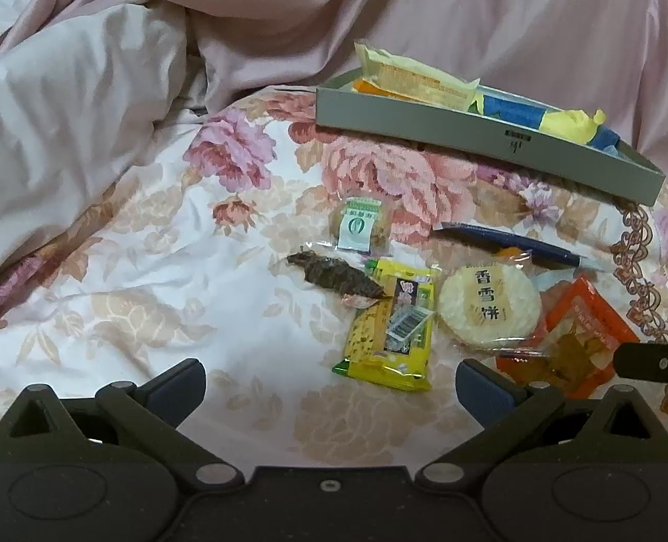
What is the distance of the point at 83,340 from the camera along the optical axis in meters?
0.174

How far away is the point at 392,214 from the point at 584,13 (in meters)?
0.488

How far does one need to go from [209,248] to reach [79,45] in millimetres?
263

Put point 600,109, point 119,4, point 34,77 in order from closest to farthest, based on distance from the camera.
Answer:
1. point 34,77
2. point 119,4
3. point 600,109

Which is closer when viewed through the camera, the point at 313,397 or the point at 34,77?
the point at 313,397

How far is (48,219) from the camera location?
25.3 cm

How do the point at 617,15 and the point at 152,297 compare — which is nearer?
the point at 152,297

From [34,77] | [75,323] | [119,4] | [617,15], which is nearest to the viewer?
[75,323]

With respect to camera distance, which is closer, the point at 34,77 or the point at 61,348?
the point at 61,348

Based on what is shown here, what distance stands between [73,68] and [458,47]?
487 millimetres

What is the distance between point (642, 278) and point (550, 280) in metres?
0.096

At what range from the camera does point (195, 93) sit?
1.501 ft

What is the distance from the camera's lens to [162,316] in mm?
196

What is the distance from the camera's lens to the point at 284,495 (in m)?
0.055

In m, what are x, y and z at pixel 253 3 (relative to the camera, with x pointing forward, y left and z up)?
(0.376, 0.096, 0.322)

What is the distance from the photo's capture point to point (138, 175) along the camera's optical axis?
1.135ft

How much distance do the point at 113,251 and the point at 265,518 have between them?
0.265 metres

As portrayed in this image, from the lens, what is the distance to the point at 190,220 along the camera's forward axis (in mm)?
279

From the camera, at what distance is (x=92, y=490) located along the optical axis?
4.7 centimetres

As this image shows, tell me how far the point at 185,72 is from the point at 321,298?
1.223 feet

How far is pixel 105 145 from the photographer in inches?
12.22

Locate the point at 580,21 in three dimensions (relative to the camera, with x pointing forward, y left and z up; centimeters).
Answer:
(39.7, -36.8, 37.0)

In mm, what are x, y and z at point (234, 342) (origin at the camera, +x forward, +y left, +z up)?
(191, 51, -37)
